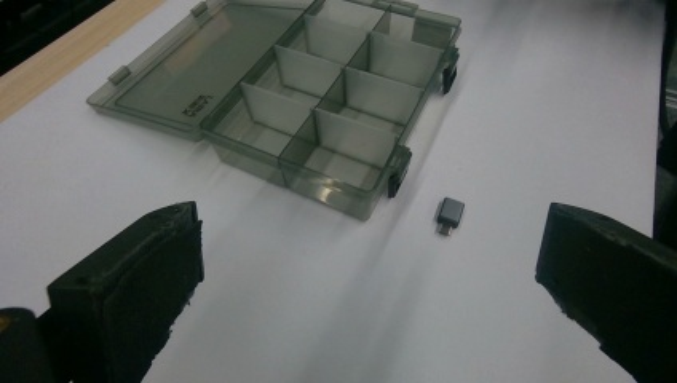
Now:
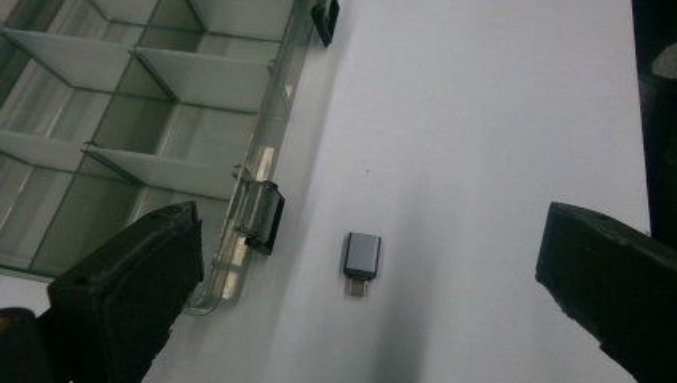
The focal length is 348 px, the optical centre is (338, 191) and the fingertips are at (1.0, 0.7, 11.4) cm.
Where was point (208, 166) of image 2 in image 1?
[377, 129]
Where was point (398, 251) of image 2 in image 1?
[472, 216]
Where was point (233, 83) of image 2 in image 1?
[392, 98]
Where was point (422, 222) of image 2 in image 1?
[491, 203]
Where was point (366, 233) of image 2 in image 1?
[455, 200]
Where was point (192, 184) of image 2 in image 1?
[350, 147]
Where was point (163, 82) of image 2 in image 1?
[346, 91]
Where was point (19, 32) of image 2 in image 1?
[281, 48]
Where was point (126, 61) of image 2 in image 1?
[339, 73]
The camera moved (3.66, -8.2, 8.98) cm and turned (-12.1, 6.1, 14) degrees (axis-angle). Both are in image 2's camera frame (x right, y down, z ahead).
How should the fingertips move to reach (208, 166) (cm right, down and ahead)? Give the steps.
Same point in image 1: (377, 129)
Lens distortion: small
With the camera's turn undone = (377, 129) rotated by (12.1, -6.1, -14) degrees = (315, 46)
Disparity in y = 46 - 166 = -120 px
Pixels from centre = 46 - 191 = -145 px
Depth = (focal length * move down - pixels from centre * move ahead) / disparity = (348 * (-8.2) - (-145) * 8.98) / (-120) = (-2853.6 - (-1302.1)) / (-120) = -1551.5 / (-120) = 12.9 cm
Right of the camera = (x - centre x) * depth / focal length = (208 - 338) * 12.9 / 348 = -4.8 cm
Down from the camera = (y - centre y) * depth / focal length = (166 - 191) * 12.9 / 348 = -0.9 cm
Offset = (right, down, depth) - fingertips = (-4.8, -0.9, 12.9) - (1.0, 0.7, 11.4) = (-5.8, -1.6, 1.5) cm
Would closing now pinch that exact spot? no
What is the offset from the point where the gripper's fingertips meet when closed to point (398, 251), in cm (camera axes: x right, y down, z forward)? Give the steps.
Same point in image 1: (472, 216)
Lens distortion: small
With the camera's turn undone = (472, 216) rotated by (12.1, -6.1, -14) degrees = (426, 115)
Disparity in y = 115 - 251 = -136 px
Pixels from centre = 115 - 191 = -76 px
Depth = (focal length * move down - pixels from centre * move ahead) / disparity = (348 * (-8.2) - (-76) * 8.98) / (-136) = (-2853.6 - (-682.48)) / (-136) = -2171.12 / (-136) = 16.0 cm
Right of the camera = (x - centre x) * depth / focal length = (398 - 338) * 16.0 / 348 = 2.8 cm
Down from the camera = (y - centre y) * depth / focal length = (251 - 191) * 16.0 / 348 = 2.8 cm
Offset = (right, down, depth) - fingertips = (2.8, 2.8, 16.0) - (1.0, 0.7, 11.4) = (1.8, 2.1, 4.6) cm
Would closing now pinch that exact spot? no
